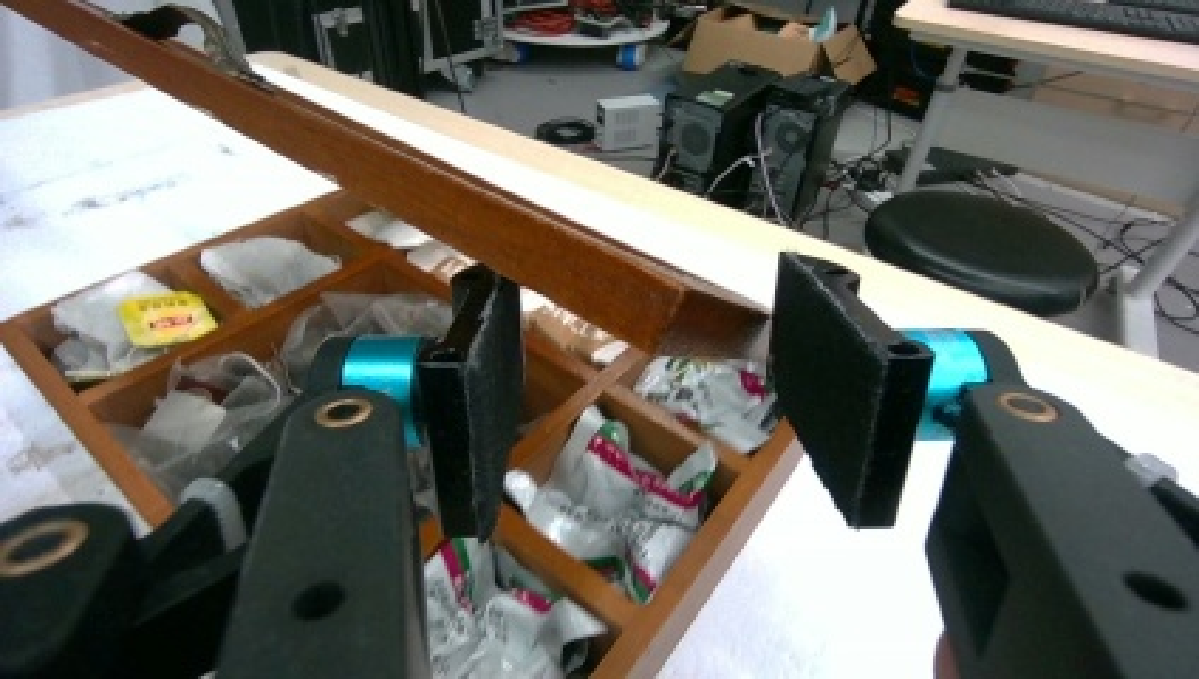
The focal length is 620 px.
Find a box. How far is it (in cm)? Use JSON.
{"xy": [750, 35], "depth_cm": 226.6}
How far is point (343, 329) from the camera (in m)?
0.241
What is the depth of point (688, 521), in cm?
18.6
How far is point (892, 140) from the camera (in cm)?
225.7
